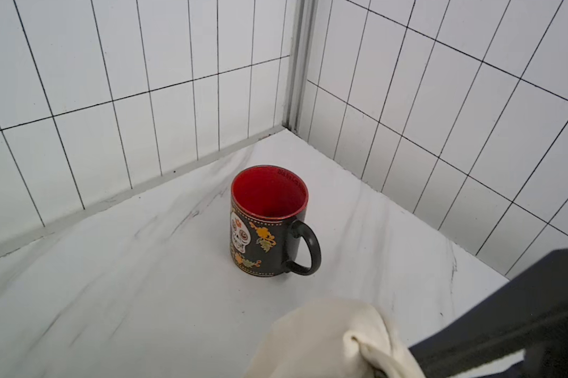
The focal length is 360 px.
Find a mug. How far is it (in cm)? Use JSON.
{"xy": [268, 224], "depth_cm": 43.0}
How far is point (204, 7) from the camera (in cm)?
53.5
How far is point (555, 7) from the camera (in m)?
0.451
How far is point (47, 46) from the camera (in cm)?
40.9
